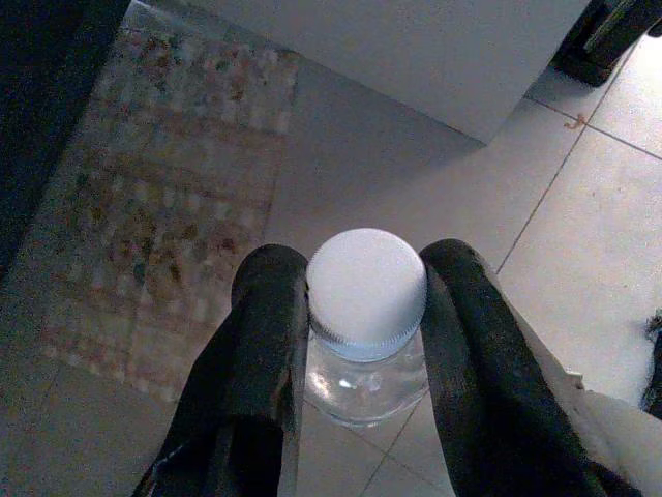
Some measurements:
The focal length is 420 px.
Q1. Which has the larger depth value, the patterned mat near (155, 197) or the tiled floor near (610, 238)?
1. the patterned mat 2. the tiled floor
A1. 1

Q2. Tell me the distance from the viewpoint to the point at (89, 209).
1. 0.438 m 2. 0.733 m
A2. 2

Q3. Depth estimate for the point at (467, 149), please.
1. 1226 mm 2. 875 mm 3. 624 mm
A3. 3

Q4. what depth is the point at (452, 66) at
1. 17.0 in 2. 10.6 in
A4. 1

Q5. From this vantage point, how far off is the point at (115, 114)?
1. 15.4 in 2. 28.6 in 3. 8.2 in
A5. 2

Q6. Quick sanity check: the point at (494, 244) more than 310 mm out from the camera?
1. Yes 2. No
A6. 1

